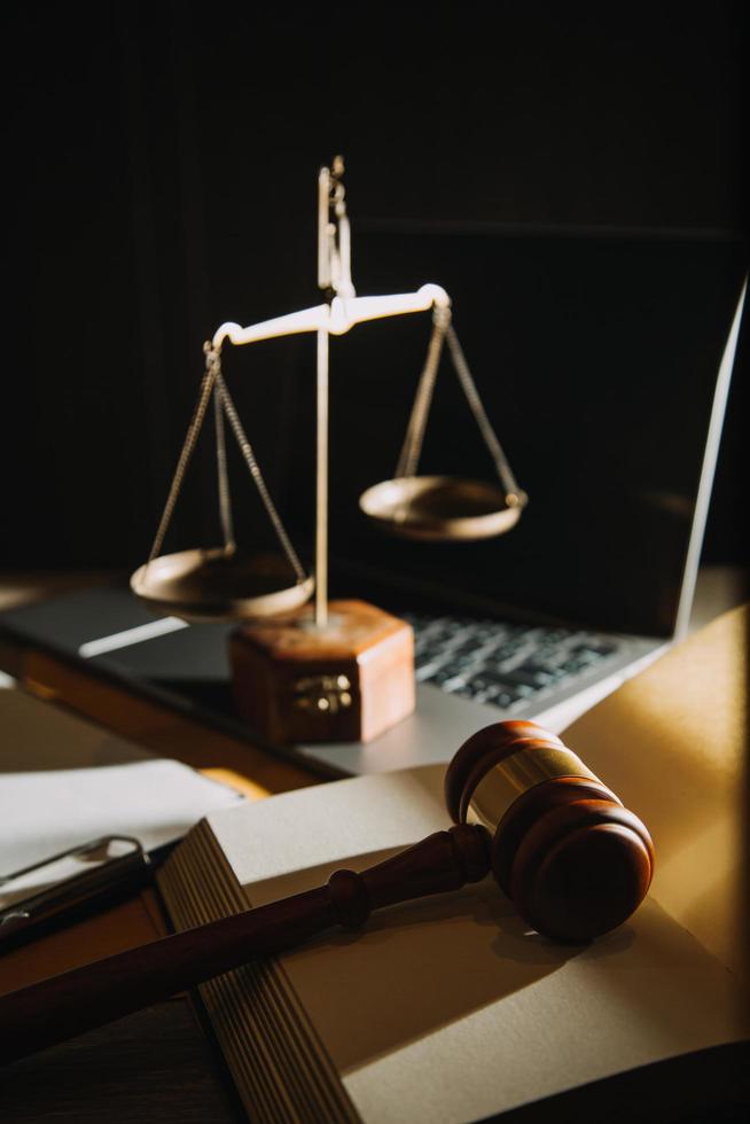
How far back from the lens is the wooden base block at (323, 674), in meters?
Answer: approximately 0.760 meters
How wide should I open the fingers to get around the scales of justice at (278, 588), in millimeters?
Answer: approximately 152 millimeters
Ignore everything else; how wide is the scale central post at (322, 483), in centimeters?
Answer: approximately 0.5 centimeters
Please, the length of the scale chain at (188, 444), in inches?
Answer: approximately 3.7 inches
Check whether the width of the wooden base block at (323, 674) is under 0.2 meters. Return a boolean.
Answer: true
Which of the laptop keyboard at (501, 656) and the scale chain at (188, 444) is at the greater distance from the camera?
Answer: the laptop keyboard
